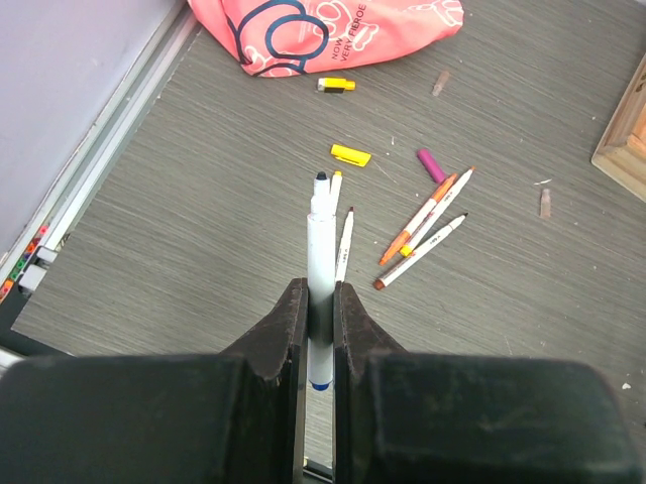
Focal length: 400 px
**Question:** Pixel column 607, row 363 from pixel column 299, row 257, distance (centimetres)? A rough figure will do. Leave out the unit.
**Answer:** 36

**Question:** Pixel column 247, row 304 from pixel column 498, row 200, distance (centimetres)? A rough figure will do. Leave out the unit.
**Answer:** 30

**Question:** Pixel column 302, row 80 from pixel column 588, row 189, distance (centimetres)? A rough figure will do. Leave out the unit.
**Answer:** 36

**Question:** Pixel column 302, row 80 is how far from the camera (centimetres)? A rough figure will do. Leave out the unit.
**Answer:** 44

